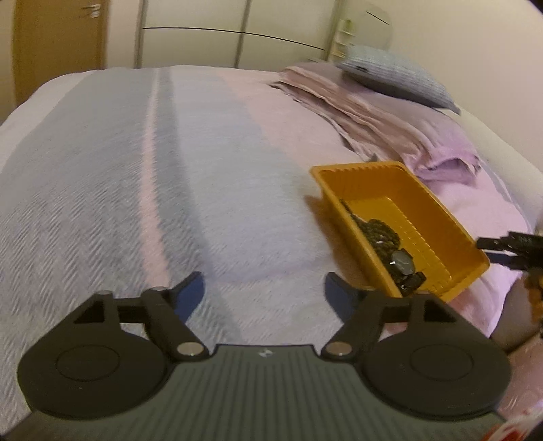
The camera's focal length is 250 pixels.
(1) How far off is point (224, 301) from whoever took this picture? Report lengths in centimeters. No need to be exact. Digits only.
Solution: 25
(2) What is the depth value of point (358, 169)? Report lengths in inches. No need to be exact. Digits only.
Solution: 15
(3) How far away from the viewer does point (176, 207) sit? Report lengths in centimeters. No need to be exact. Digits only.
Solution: 32
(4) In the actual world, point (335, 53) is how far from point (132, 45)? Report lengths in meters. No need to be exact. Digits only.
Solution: 1.80
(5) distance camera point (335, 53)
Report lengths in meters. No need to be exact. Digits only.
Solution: 1.98
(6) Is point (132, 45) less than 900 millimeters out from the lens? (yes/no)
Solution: No.
